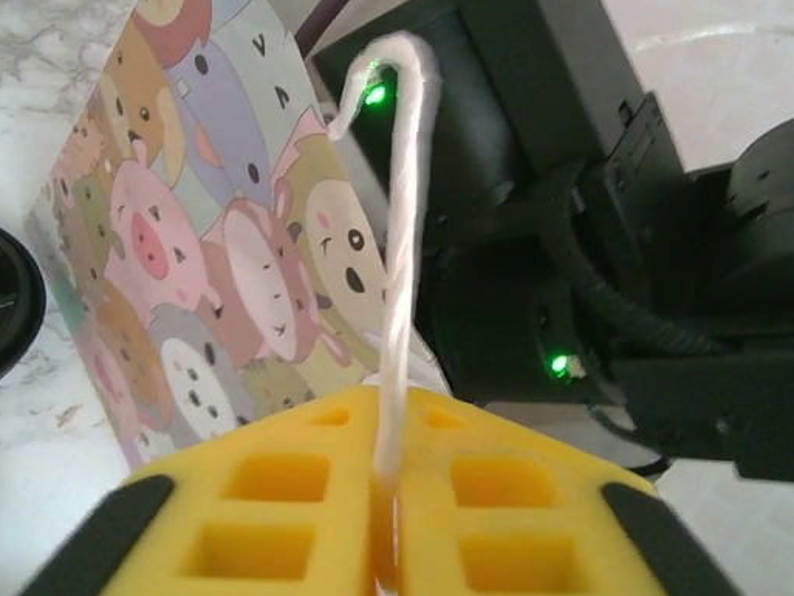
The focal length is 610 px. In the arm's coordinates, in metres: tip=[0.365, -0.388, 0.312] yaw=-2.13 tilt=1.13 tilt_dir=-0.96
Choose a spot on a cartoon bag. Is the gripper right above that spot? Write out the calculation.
Cartoon bag: pixel (197, 223)
Where the gripper would land: (16, 490)
Error right in the image ≈ -0.001 m
Error up in the image ≈ 0.073 m
Image right, in the arm's axes = (cos(yaw), sin(yaw)) = (cos(-2.13), sin(-2.13)) = (-0.531, -0.848)
Image up, in the arm's axes = (-sin(yaw), cos(yaw)) = (0.848, -0.531)
Move = error right × image right + error up × image up = -0.001 × (-0.531, -0.848) + 0.073 × (0.848, -0.531) = (0.062, -0.038) m
New position = tip + move = (0.365, -0.388) + (0.062, -0.038) = (0.427, -0.426) m
Distance to move = √(0.062² + (-0.038)²) = 0.073 m
Lined up (within 0.02 m)? 0.073 ≥ 0.02, so no
